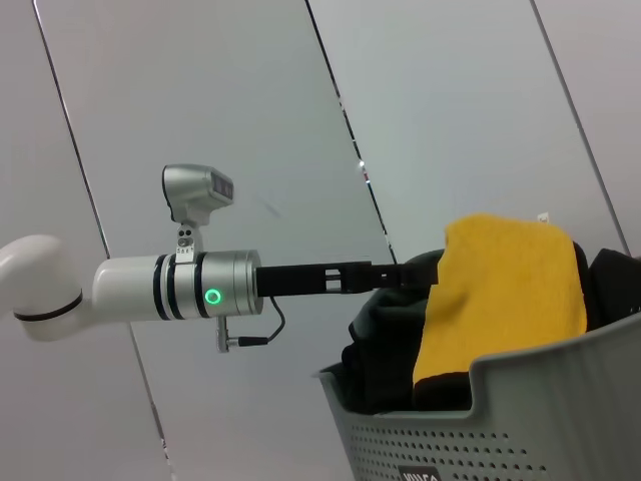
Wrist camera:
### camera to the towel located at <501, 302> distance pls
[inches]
Approximately 18.6 inches

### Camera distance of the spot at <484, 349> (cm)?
Approximately 45.5 centimetres

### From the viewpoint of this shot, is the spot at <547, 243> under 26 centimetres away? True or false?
False

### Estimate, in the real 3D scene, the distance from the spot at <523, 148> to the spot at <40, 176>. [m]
Approximately 0.594 metres

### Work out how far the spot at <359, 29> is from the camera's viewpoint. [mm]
Approximately 870 millimetres

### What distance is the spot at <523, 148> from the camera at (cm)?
Approximately 68.7 centimetres

